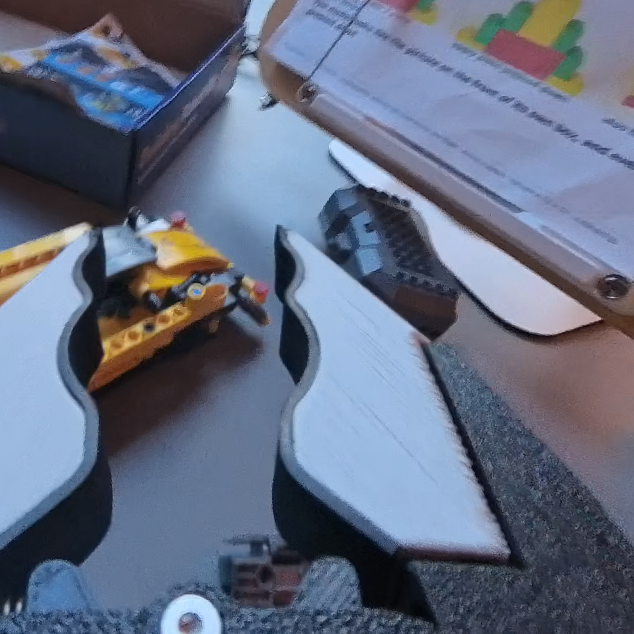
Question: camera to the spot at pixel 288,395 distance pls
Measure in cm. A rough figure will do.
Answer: It's 26 cm away.

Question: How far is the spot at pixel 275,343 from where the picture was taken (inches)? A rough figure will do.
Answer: It's 11 in away.

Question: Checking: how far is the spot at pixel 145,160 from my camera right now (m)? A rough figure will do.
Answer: The spot at pixel 145,160 sits about 0.30 m away.

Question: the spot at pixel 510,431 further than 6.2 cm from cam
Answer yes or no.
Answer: yes

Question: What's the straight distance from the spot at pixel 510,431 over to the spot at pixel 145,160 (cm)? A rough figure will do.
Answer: Somewhere around 27 cm.

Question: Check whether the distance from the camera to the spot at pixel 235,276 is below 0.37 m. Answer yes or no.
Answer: yes

